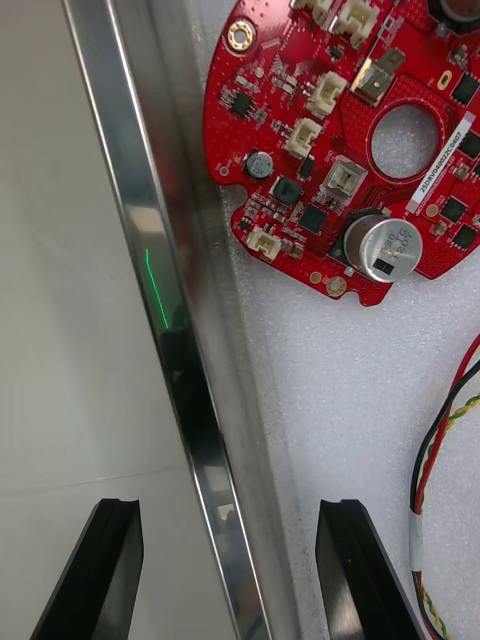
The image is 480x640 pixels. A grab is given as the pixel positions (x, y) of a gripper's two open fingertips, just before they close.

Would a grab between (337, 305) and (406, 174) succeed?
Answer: Yes

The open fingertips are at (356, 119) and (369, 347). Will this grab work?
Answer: Yes

